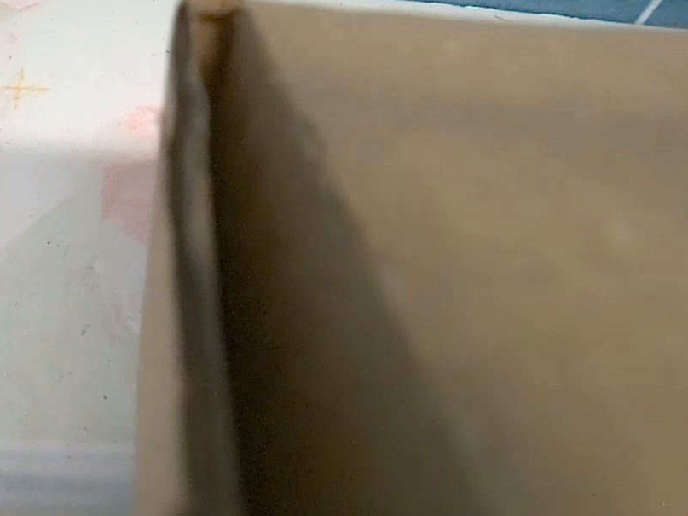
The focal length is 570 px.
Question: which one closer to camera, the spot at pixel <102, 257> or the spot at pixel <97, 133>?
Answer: Between the spot at pixel <102, 257> and the spot at pixel <97, 133>, the one more in the foreground is the spot at pixel <102, 257>.

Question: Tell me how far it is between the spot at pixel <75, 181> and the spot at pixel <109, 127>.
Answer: Taking depth into account, the spot at pixel <75, 181> and the spot at pixel <109, 127> are 38 mm apart.

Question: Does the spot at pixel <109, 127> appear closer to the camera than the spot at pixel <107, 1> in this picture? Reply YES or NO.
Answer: YES

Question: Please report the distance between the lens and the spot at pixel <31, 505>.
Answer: The distance from the camera to the spot at pixel <31, 505> is 155 mm.

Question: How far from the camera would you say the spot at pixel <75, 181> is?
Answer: Along the camera's viewing axis, the spot at pixel <75, 181> is 232 mm out.

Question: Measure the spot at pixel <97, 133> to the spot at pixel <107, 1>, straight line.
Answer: The spot at pixel <97, 133> and the spot at pixel <107, 1> are 109 mm apart.

